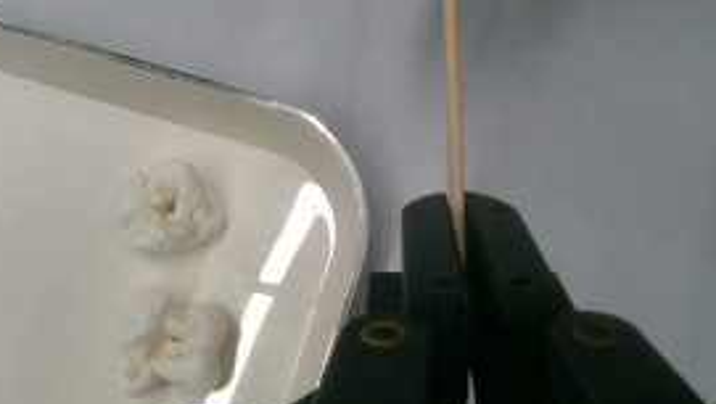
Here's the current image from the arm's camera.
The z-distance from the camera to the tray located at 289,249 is 14.3 centimetres.
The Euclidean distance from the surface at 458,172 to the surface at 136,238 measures 7.9 centimetres.
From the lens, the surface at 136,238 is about 13.8 centimetres away.
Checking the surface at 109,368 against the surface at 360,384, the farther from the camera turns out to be the surface at 109,368.
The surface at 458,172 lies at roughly 10.3 centimetres from the camera.
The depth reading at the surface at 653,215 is 13.9 centimetres.
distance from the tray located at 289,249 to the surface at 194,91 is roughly 4.4 centimetres
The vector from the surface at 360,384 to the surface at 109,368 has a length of 10.2 centimetres.
